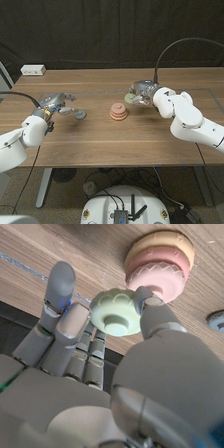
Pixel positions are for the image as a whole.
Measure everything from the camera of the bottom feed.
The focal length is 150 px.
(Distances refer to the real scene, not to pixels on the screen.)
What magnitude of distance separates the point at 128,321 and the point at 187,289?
0.198m

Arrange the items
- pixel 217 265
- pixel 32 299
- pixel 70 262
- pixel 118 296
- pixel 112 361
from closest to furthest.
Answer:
pixel 118 296, pixel 217 265, pixel 70 262, pixel 32 299, pixel 112 361

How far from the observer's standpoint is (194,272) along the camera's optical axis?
25.2 cm

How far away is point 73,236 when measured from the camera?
21.7cm

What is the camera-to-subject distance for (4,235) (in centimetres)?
22.5

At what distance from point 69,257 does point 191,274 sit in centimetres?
19.8

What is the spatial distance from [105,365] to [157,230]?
0.552 metres

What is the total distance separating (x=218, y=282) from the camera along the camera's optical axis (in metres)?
0.267

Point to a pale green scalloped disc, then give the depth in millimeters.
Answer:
[115,314], 134 millimeters

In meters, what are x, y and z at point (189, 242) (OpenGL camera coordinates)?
(0.090, 0.104, -0.203)

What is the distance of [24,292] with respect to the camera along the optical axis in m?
0.375

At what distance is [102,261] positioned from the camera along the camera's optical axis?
0.253 m

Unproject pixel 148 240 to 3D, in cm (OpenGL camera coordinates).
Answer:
(4.2, 11.0, -20.0)

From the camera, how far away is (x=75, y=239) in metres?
0.221

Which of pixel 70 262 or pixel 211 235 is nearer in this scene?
pixel 211 235

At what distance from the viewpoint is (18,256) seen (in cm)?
26.2

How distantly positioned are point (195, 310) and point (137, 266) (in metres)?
0.192

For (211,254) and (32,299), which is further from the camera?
(32,299)
